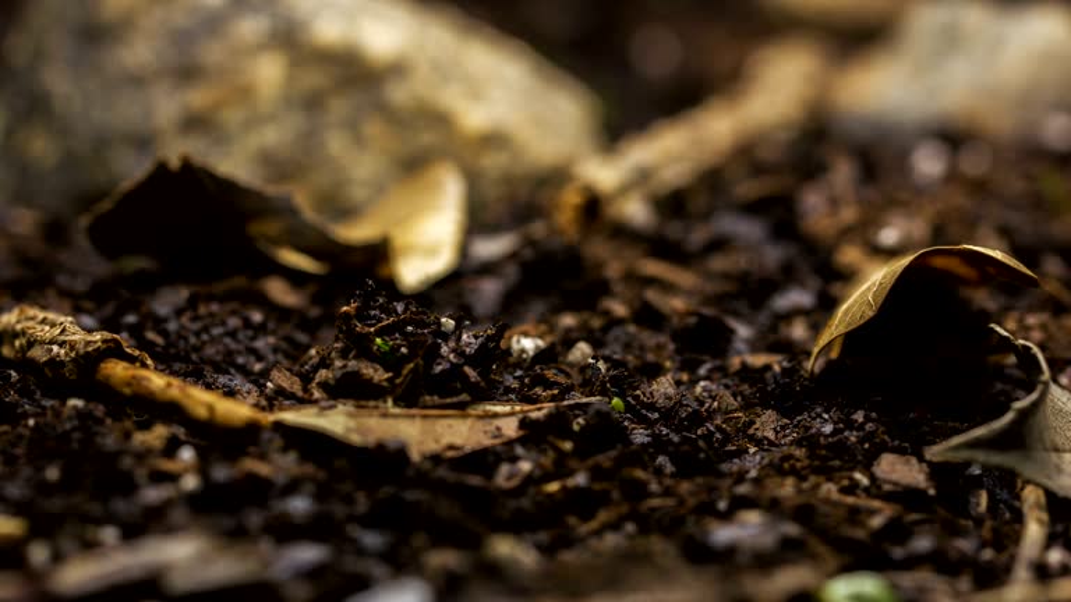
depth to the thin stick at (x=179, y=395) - 13.3 cm
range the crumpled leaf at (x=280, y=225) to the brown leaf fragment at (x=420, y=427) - 5.2 cm
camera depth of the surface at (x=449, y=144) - 21.5 cm
